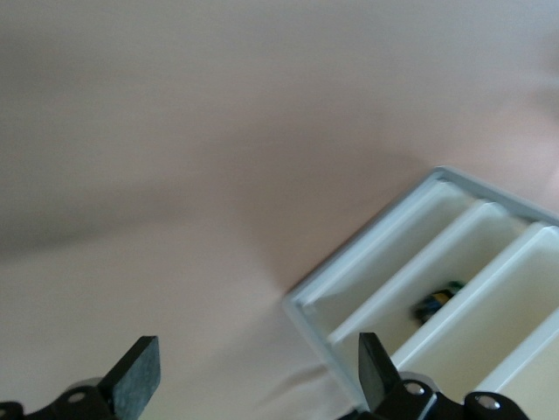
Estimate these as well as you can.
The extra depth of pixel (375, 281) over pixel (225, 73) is 17.3 cm.
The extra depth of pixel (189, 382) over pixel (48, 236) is 18.0 cm.
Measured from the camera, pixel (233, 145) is 30.9 cm away.
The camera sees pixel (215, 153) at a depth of 30.4 cm.
